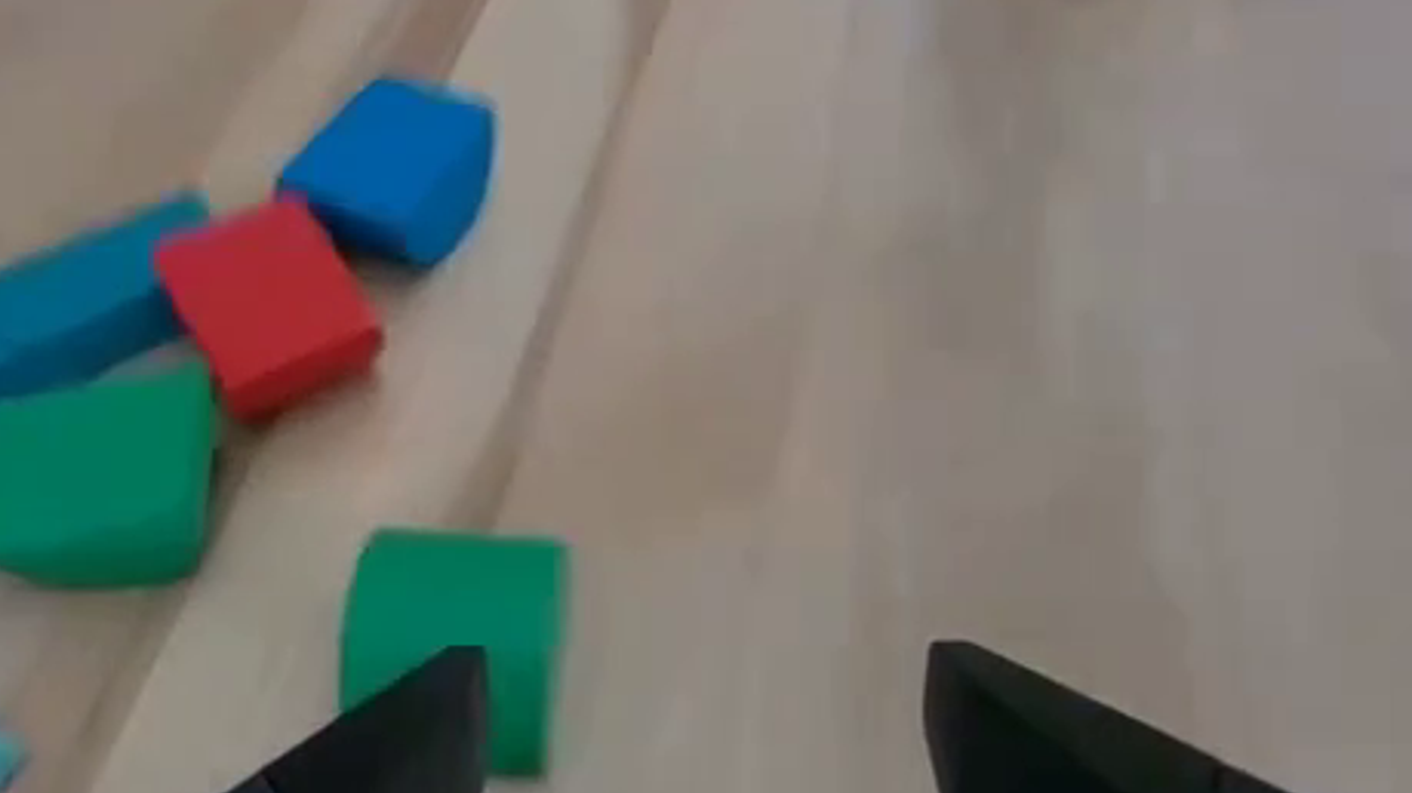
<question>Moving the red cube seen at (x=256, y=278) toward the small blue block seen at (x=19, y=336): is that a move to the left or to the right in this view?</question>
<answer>left</answer>
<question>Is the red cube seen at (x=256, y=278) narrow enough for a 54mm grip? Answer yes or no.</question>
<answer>yes</answer>
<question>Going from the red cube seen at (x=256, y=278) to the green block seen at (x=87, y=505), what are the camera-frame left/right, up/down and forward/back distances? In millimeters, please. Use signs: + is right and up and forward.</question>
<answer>[-18, -42, -25]</answer>
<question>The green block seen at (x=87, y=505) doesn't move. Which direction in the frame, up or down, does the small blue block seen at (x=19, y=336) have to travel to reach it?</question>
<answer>down</answer>
